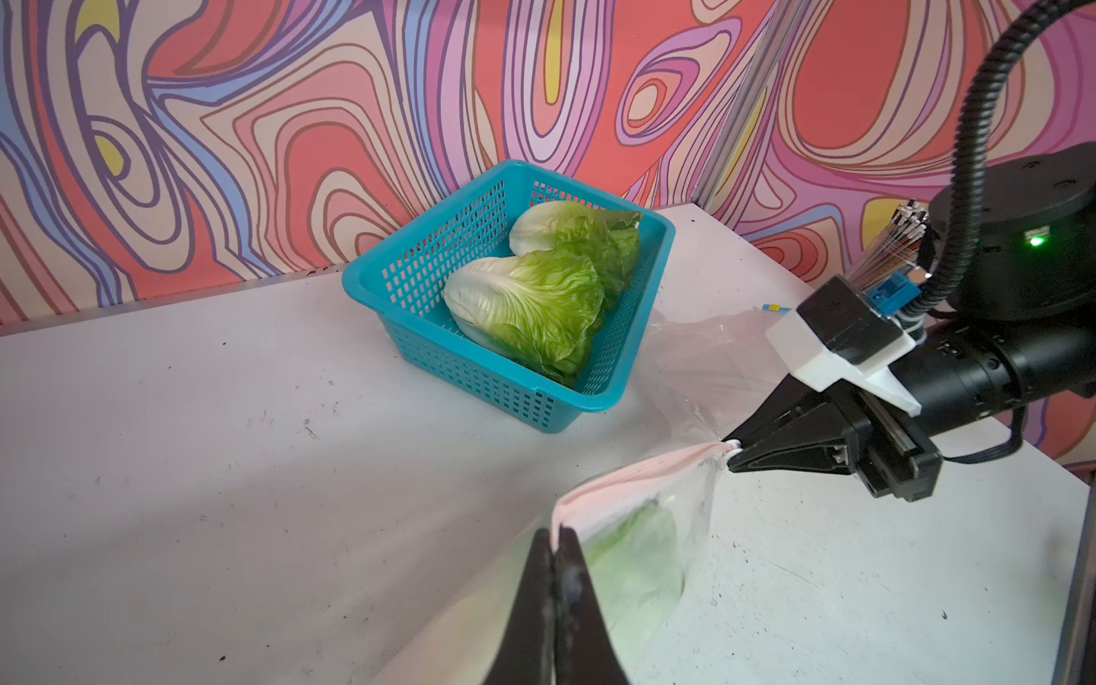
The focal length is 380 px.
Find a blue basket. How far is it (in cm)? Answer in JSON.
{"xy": [394, 279], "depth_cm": 38.7}
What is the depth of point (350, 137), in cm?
44.2
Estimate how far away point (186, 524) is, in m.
0.281
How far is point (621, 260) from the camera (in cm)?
47.0
